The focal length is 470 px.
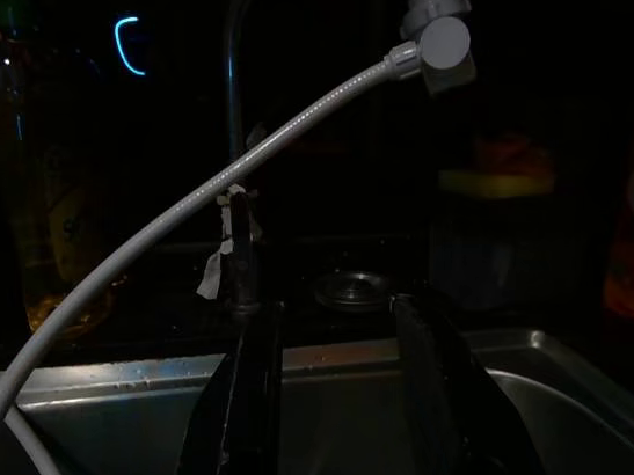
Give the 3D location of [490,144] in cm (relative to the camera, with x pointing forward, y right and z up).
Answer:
(39.1, 14.4, 7.8)

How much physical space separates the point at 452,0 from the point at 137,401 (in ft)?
1.147

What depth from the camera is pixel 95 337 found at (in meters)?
0.383

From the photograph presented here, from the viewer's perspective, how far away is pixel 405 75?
273mm

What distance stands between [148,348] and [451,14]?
325 millimetres

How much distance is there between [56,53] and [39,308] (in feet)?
0.652

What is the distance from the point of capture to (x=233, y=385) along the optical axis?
7.5 cm

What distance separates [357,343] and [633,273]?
223 millimetres

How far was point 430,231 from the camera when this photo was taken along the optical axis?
0.453 meters

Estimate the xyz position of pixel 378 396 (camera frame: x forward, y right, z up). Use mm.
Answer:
(374, 49, -128)

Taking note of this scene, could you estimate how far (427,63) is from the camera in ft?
0.847

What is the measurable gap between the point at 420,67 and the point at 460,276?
0.214 meters

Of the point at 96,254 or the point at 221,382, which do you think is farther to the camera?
the point at 96,254

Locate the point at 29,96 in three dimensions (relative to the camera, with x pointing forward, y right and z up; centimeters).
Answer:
(32.7, -20.8, 10.2)

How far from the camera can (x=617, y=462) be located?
298 mm

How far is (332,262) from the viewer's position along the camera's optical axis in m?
0.462

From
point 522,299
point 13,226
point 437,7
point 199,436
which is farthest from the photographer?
point 522,299

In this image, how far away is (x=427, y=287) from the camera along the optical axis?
448 mm

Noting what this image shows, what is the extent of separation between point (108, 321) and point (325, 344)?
19.2cm

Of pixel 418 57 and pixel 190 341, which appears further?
pixel 190 341

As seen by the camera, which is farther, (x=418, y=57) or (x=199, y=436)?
(x=418, y=57)

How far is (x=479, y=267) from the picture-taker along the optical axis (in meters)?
0.410

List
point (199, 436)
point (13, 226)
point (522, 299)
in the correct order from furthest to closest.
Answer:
point (522, 299), point (13, 226), point (199, 436)
